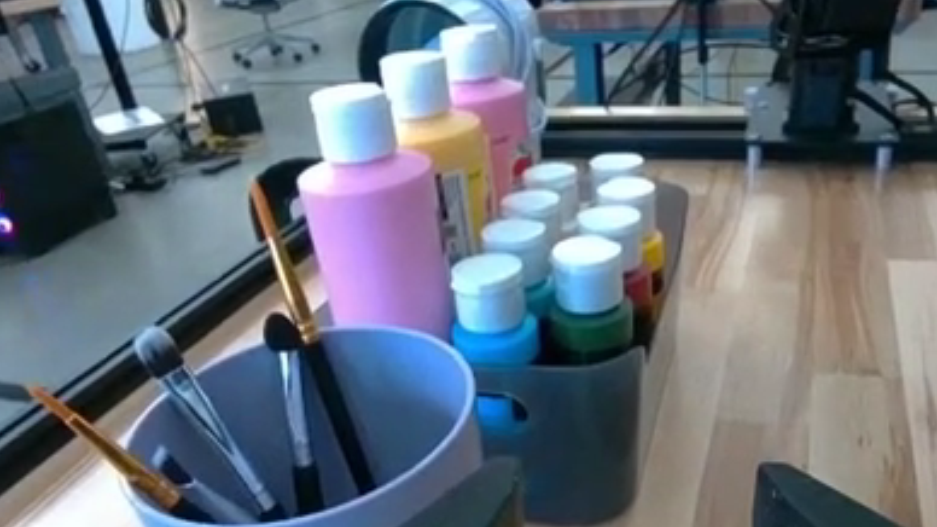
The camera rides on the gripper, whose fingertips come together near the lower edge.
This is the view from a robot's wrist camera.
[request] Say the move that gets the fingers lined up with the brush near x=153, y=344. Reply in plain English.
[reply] 4.0 inches to the left and 0.2 inches up should do it.
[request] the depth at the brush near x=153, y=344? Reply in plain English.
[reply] Estimated at 6.6 inches.
